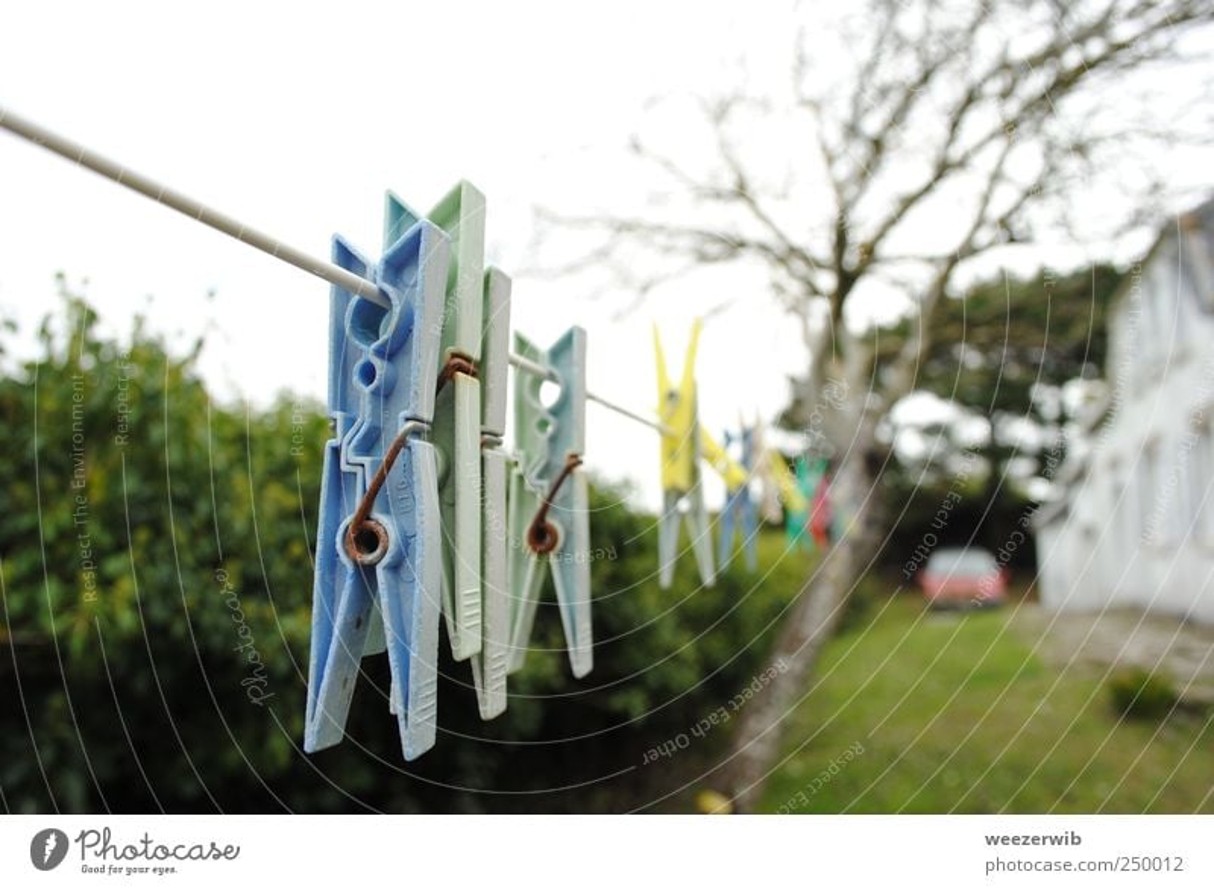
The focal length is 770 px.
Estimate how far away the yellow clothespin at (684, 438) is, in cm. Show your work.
Edge pixels: (696, 319), (703, 584)
True size ≈ 8.7 cm
Apparent size = √((703 − 696)² + (584 − 319)²) = 265 px
Depth = focal length × true size ÷ apparent size = 770 × 8.7 ÷ 265 = 25.3 cm
